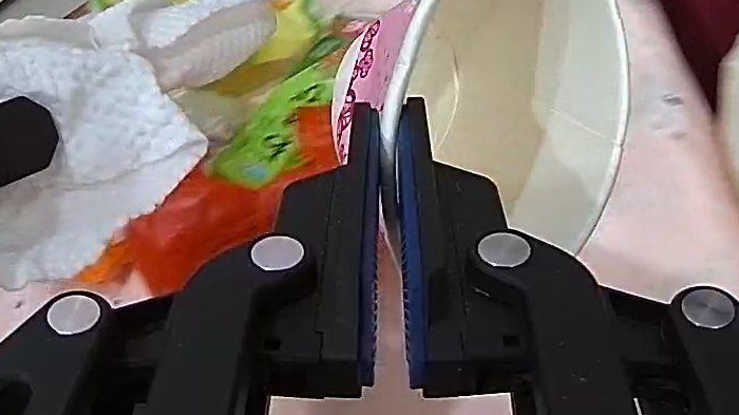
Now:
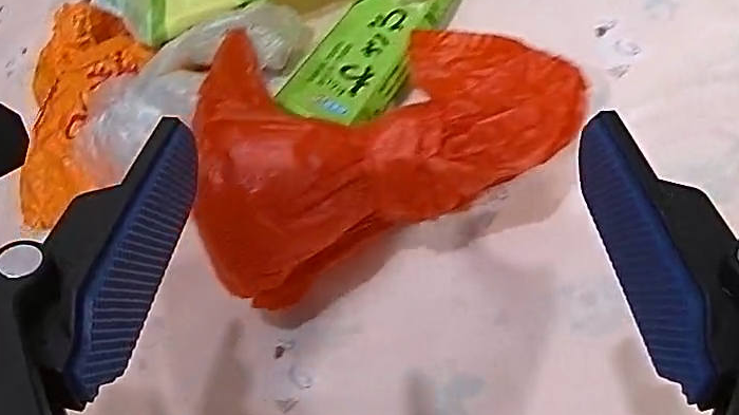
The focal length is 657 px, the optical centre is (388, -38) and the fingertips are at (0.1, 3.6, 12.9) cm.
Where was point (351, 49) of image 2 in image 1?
[274, 121]
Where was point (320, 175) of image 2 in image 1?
[218, 226]
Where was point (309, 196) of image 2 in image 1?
[210, 243]
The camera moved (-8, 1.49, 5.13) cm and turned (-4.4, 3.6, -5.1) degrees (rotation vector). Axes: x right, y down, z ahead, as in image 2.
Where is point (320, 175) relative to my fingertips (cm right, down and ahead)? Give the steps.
In image 1: (218, 226)
Lens distortion: too large to triangulate
Estimated depth ≈ 22.9 cm
Right of the camera ≈ -2.5 cm
Down from the camera ≈ 7.8 cm
From the fingertips = (right, down, depth) − fingertips = (-2.5, 7.8, 22.9) − (0.1, 3.6, 12.9) = (-2.6, 4.2, 10.0) cm
Between the fingers? no
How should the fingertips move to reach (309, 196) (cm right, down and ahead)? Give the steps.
In image 1: (210, 243)
Lens distortion: too large to triangulate
Estimated depth ≈ 22.7 cm
Right of the camera ≈ -2.9 cm
Down from the camera ≈ 8.5 cm
From the fingertips = (right, down, depth) − fingertips = (-2.9, 8.5, 22.7) − (0.1, 3.6, 12.9) = (-3.0, 4.9, 9.8) cm
Between the fingers? no
